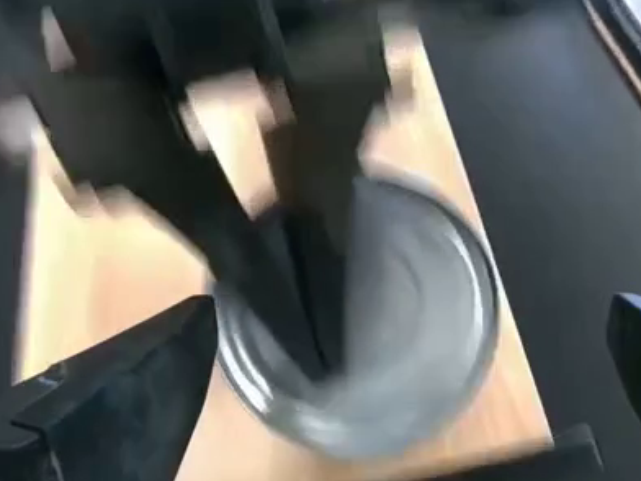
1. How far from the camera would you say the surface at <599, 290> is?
Around 14.5 inches.
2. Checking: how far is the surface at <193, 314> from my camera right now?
Around 3.8 inches.
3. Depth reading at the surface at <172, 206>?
Around 5.4 inches.
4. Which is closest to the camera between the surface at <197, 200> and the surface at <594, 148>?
The surface at <197, 200>.
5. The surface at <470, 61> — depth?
Around 18.5 inches.
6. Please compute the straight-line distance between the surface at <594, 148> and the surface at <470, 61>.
Around 5.3 inches.
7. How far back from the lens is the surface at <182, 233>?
Around 5.6 inches.
